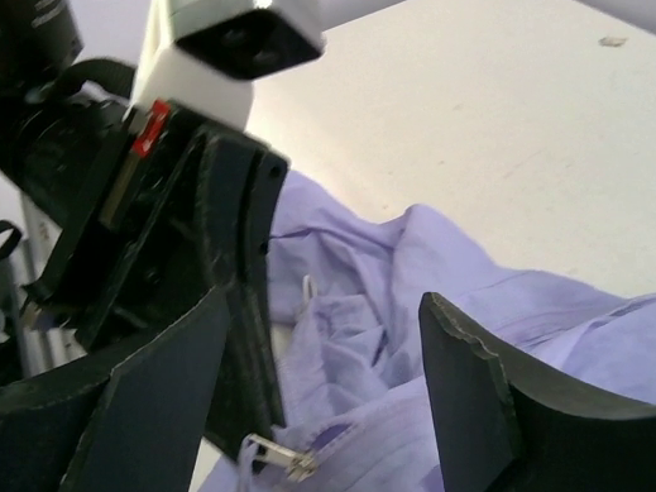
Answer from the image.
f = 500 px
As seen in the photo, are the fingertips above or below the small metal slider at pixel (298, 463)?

Above.

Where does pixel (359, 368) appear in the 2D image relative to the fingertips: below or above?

Below.

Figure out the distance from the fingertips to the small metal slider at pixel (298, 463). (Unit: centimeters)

6.4 cm.

